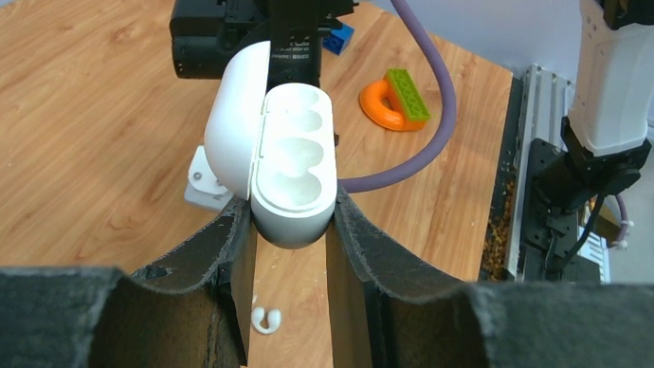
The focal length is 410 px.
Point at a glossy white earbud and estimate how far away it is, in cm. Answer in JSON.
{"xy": [277, 316], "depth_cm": 38.2}
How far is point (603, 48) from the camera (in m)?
0.346
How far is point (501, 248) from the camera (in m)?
0.517
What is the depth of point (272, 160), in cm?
11.5
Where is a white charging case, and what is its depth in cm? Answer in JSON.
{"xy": [268, 136], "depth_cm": 12.0}
